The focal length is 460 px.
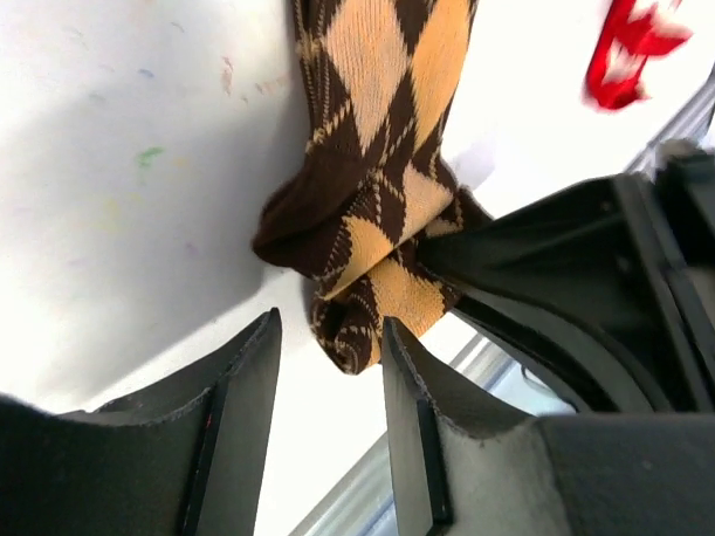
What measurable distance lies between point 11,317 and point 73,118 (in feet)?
0.166

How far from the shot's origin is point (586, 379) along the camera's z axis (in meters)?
0.144

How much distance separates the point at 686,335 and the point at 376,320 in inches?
3.69

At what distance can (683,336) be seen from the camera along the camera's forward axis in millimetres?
109

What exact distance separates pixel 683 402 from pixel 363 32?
0.124m

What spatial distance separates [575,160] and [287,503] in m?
0.279

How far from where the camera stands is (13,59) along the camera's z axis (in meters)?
0.091

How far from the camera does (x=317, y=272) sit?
0.506 feet

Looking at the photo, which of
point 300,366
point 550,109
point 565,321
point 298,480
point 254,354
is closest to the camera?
point 254,354

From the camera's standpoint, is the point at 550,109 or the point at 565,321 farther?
the point at 550,109

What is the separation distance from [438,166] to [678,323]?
0.336 feet

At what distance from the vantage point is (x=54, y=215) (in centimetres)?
10.7

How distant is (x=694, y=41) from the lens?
0.385 meters

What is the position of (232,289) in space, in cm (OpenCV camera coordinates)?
(-4.2, 0.7, 15.3)

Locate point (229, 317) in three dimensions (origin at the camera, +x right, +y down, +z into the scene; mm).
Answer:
(-44, 17, 158)

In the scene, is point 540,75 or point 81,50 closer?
point 81,50

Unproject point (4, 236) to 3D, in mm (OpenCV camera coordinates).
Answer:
(-80, -7, 101)

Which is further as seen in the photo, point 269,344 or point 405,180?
point 405,180

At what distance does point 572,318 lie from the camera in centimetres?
13.0

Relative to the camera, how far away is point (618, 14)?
256 mm

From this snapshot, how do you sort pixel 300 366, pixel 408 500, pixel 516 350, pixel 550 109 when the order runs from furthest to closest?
pixel 550 109
pixel 300 366
pixel 516 350
pixel 408 500

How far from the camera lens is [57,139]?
3.99 inches

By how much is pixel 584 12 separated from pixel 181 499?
11.17 inches
